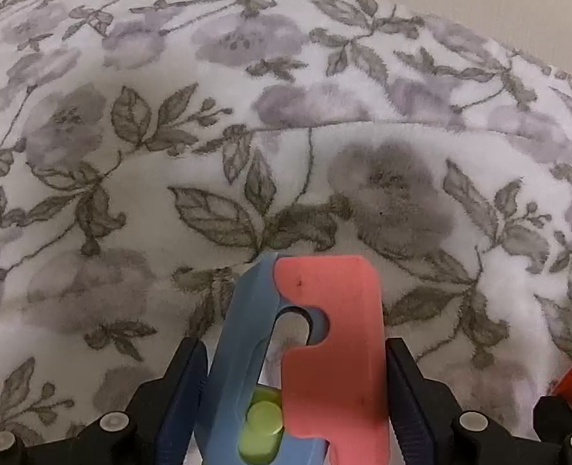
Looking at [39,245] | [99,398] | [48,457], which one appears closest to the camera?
[48,457]

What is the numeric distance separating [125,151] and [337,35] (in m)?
0.167

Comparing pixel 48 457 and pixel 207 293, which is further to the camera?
pixel 207 293

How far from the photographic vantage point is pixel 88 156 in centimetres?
21.2

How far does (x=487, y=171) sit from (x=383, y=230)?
8.3 cm

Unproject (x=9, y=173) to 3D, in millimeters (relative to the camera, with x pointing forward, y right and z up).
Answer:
(206, -178, 39)

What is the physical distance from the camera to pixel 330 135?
21.4 cm

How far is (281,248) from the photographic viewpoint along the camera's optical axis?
7.58 inches

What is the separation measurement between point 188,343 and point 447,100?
0.224m

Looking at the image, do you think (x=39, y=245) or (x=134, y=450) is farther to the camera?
(x=39, y=245)

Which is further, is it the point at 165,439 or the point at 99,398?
the point at 99,398

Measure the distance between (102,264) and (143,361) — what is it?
5.4 centimetres

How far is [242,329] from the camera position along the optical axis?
109mm

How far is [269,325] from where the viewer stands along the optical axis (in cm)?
10.9

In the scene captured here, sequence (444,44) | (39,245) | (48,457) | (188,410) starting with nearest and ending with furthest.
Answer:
(48,457) → (188,410) → (39,245) → (444,44)

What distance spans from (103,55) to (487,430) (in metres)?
0.304

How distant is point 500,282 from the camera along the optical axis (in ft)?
0.628

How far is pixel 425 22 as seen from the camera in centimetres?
27.1

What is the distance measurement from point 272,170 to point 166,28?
0.155 metres

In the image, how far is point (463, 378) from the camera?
6.77 inches

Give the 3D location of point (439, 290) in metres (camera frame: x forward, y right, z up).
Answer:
(0.188, 0.078, -0.029)

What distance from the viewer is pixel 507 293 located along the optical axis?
7.46 inches

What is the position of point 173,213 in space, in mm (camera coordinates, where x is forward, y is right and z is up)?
(198, -58, 10)
